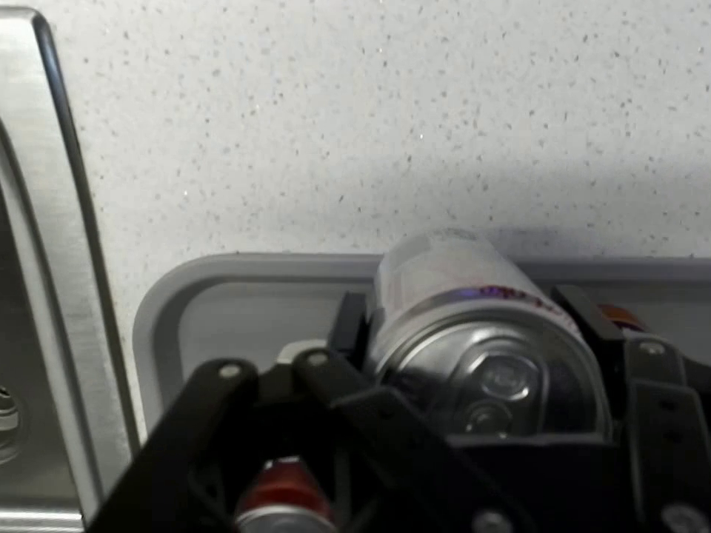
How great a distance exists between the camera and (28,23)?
0.250 m

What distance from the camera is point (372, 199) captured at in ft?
0.901

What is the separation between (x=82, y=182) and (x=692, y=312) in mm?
325

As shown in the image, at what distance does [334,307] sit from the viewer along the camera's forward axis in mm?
297

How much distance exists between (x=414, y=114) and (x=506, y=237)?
0.079 m

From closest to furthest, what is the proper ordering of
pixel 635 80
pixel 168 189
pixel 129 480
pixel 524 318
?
1. pixel 129 480
2. pixel 524 318
3. pixel 635 80
4. pixel 168 189

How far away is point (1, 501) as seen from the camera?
359 millimetres

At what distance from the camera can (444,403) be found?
12.1cm

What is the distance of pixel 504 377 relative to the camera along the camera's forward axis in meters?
0.118

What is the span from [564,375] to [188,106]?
0.711 ft

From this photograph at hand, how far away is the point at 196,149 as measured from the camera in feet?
0.888

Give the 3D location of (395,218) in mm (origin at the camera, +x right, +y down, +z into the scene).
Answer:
(20, -24, 278)

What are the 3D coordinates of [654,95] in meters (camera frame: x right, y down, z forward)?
(0.138, -0.079, 0.250)

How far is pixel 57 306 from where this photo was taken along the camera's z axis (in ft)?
0.990

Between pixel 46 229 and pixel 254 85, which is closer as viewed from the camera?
pixel 254 85

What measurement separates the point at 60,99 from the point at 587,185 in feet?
0.851

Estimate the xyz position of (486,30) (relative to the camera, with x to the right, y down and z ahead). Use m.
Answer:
(0.059, -0.106, 0.244)

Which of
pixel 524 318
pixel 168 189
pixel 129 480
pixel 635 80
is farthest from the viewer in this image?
pixel 168 189

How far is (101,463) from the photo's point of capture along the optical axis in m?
0.339

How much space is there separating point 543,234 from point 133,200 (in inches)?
8.32

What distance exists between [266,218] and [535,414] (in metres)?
0.191

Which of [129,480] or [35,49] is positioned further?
[35,49]

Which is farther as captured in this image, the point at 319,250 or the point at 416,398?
the point at 319,250
